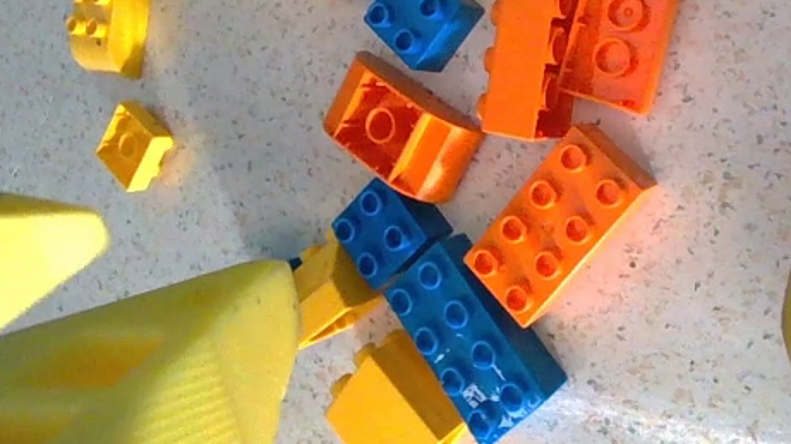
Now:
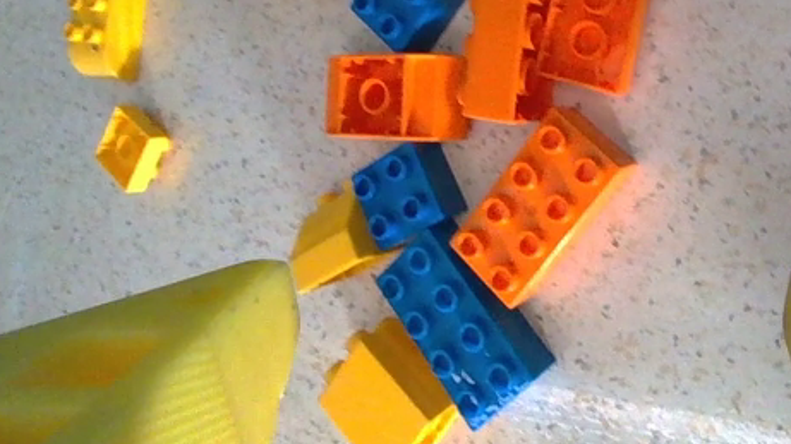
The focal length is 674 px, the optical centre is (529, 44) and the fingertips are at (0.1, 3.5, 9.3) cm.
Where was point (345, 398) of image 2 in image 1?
[351, 413]
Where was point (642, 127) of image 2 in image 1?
[664, 148]
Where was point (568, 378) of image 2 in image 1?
[580, 398]
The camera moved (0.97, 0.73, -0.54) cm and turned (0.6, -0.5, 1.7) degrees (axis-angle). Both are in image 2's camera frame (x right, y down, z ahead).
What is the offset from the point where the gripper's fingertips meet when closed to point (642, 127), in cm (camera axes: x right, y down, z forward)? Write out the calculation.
In image 1: (664, 148)
Lens distortion: small
Without the rotation = (664, 148) rotated by (-0.6, 0.5, -1.7) degrees = (673, 151)
Shift in x = 673 - 642 = 31 px
Pixels from centre = 673 - 529 = 144 px
Depth = (focal length · move right - pixels from centre · move ahead) / shift = (674 · 0.97 - 144 · (-0.54)) / 31 = (653.78 - (-77.76)) / 31 = 731.54 / 31 = 23.6 cm
Right of the camera = (x - centre x) · depth / focal length = (642 - 529) · 23.6 / 674 = 4.0 cm
Down from the camera = (y - centre y) · depth / focal length = (127 - 44) · 23.6 / 674 = 2.9 cm
From the fingertips = (right, down, depth) - fingertips = (4.0, 2.9, 23.6) - (0.1, 3.5, 9.3) = (3.9, -0.6, 14.3) cm
If I closed now, would that point be between the fingertips? no
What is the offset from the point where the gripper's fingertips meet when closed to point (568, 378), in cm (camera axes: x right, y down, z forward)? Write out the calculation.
In image 1: (580, 398)
Lens distortion: small
Without the rotation = (580, 398) rotated by (-0.6, 0.5, -1.7) degrees = (597, 406)
Shift in x = 597 - 568 = 29 px
Pixels from centre = 597 - 529 = 68 px
Depth = (focal length · move right - pixels from centre · move ahead) / shift = (674 · 0.97 - 68 · (-0.54)) / 29 = (653.78 - (-36.72)) / 29 = 690.5 / 29 = 23.8 cm
Right of the camera = (x - centre x) · depth / focal length = (568 - 529) · 23.8 / 674 = 1.4 cm
Down from the camera = (y - centre y) · depth / focal length = (378 - 44) · 23.8 / 674 = 11.8 cm
From the fingertips = (right, down, depth) - fingertips = (1.4, 11.8, 23.8) - (0.1, 3.5, 9.3) = (1.3, 8.3, 14.5) cm
If I closed now, would that point be between the fingertips? no
